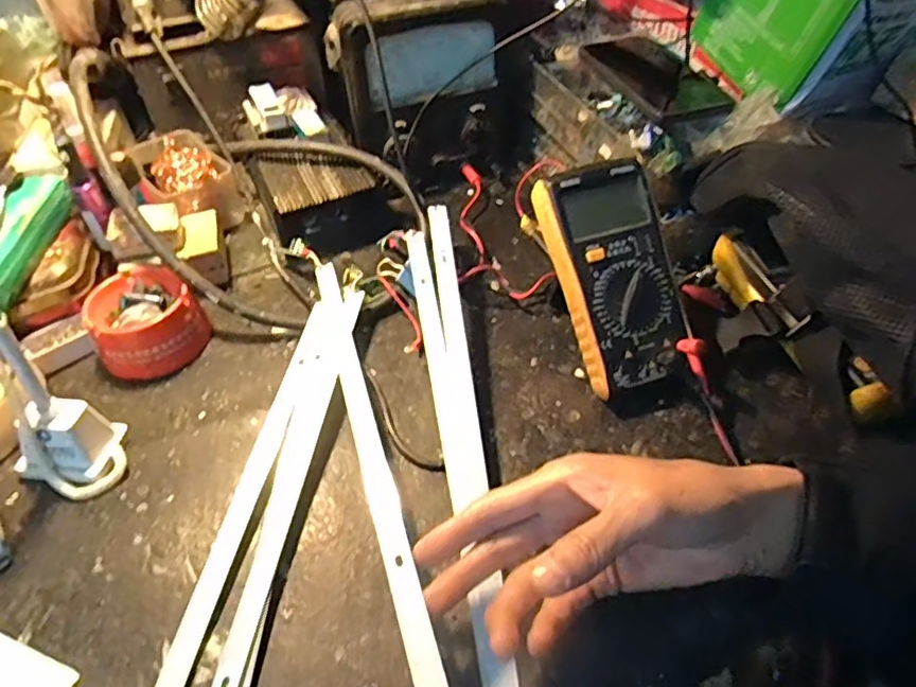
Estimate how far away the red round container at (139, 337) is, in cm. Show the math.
Edges: (119, 268), (182, 368)
Actual span ≈ 9.7 cm
Span in pixels = √((182 − 119)² + (368 − 268)²) = 118 px
Focal length ≈ 620 px
Distance from the camera = focal length × actual span / span in pixels = 620 × 9.7 / 118 = 51.0 cm
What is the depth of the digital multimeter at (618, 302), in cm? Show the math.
Edges: (579, 167), (654, 403)
Actual span ≈ 18.2 cm
Span in pixels = √((654 − 579)² + (403 − 167)²) = 248 px
Distance from the camera = focal length × actual span / span in pixels = 620 × 18.2 / 248 = 45.5 cm
